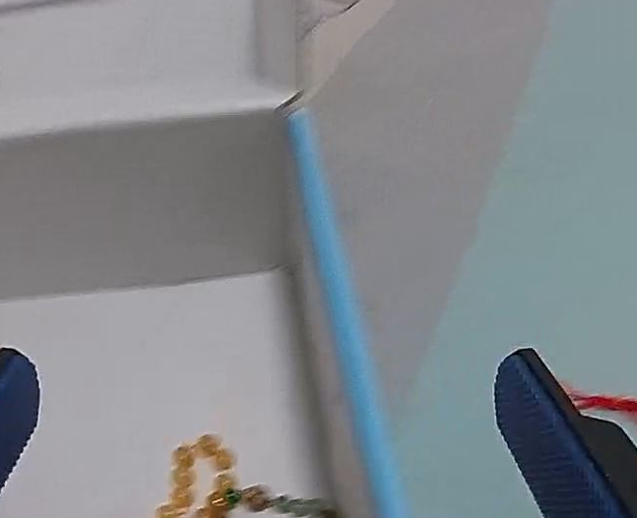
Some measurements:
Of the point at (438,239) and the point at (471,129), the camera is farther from the point at (471,129).
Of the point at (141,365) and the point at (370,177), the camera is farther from the point at (370,177).
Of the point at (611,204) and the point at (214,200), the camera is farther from the point at (611,204).
